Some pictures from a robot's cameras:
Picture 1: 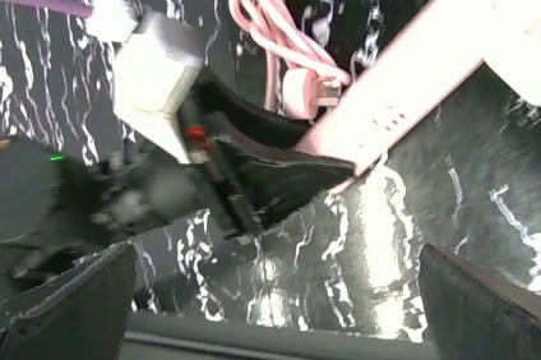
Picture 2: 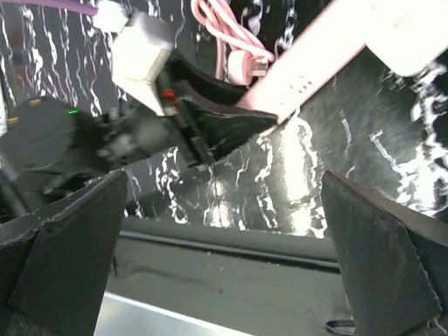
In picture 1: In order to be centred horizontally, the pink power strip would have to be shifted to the left.
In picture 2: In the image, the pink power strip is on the right.
